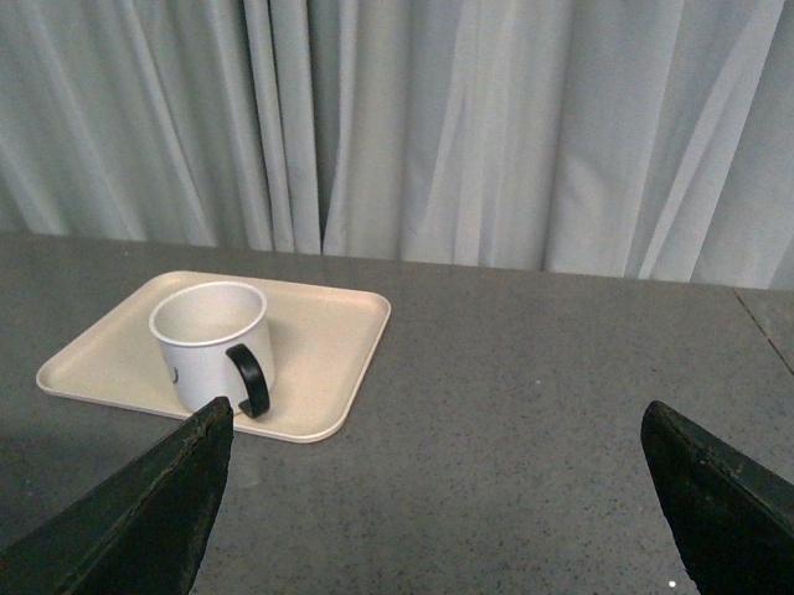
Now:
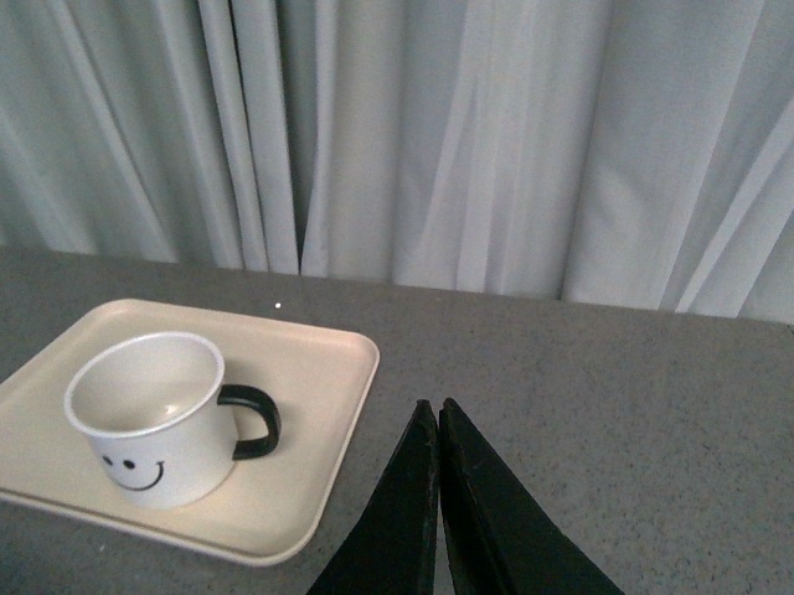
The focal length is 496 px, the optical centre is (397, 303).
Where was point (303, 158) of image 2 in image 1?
[327, 154]
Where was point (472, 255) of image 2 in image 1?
[466, 233]
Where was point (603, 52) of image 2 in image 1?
[565, 65]
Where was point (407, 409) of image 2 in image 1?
[414, 347]
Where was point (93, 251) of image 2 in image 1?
[145, 239]
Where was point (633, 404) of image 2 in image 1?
[597, 343]
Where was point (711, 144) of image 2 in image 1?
[651, 134]
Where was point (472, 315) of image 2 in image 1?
[467, 283]
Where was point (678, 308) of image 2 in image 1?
[639, 275]
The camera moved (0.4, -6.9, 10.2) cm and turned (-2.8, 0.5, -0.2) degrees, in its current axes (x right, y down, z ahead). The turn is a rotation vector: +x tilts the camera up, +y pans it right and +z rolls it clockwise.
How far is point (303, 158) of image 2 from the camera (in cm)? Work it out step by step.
Match in image 1: (327, 154)
Lens distortion: small
Corrected for the turn = (327, 154) rotated by (2.8, -0.5, 0.2) degrees = (322, 127)
Shift in y = 127 - 158 = -31 px
Pixels from centre = 127 - 303 = -176 px
Depth = (focal length * move down - pixels from centre * move ahead) / shift = (496 * (-6.9) - (-176) * 10.2) / (-31) = (-3422.4 - (-1795.2)) / (-31) = -1627.2 / (-31) = 52.5 cm
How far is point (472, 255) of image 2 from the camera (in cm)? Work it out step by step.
Match in image 1: (466, 233)
Lens distortion: small
Corrected for the turn = (466, 233) rotated by (2.8, -0.5, 0.2) degrees = (462, 208)
Shift in y = 208 - 255 = -47 px
Pixels from centre = 208 - 303 = -95 px
Depth = (focal length * move down - pixels from centre * move ahead) / shift = (496 * (-6.9) - (-95) * 10.2) / (-47) = (-3422.4 - (-969)) / (-47) = -2453.4 / (-47) = 52.2 cm
